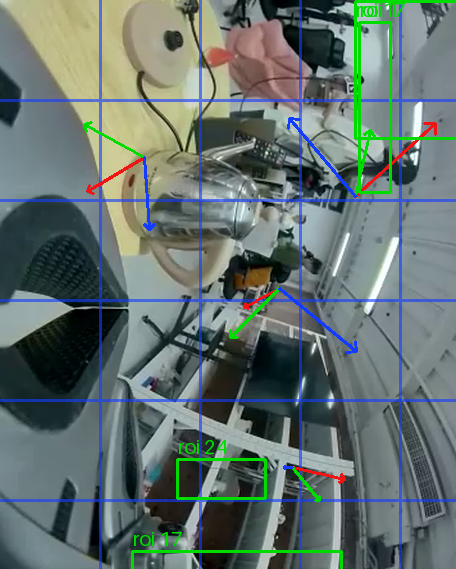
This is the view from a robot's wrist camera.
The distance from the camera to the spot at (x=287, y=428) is 1.21 m.
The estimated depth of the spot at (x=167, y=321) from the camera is 2.01 m.
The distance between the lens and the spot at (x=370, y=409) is 2.07 m.
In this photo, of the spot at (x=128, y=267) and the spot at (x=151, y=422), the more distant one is the spot at (x=151, y=422).
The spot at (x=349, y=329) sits 3.51 m from the camera.
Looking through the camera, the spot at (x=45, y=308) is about 0.77 m away.
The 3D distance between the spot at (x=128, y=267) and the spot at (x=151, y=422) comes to 1.51 m.
